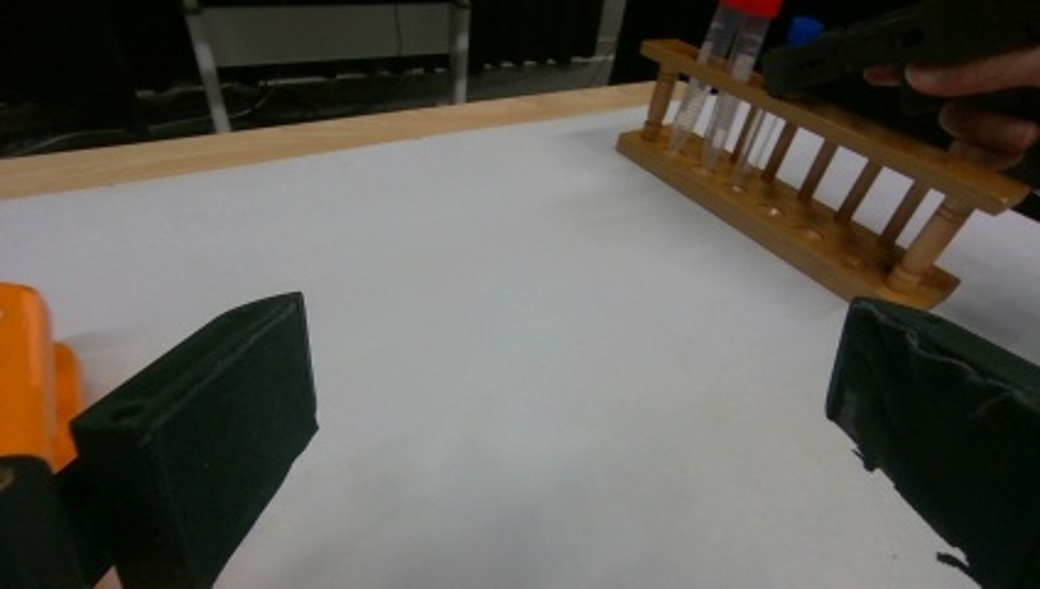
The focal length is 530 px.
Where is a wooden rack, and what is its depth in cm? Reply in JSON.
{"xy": [854, 261], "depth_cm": 32.5}
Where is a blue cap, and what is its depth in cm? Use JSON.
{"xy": [808, 28], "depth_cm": 29.6}
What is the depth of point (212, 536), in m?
0.065
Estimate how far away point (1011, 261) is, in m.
0.375
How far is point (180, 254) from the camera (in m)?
0.277
